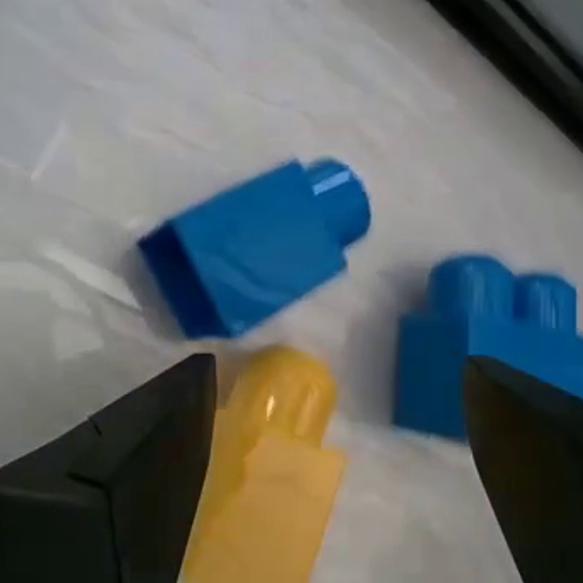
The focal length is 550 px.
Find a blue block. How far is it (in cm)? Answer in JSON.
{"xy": [250, 249], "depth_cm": 13.1}
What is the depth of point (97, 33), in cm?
15.4
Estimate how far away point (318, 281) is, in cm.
13.9
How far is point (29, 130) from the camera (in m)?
0.14
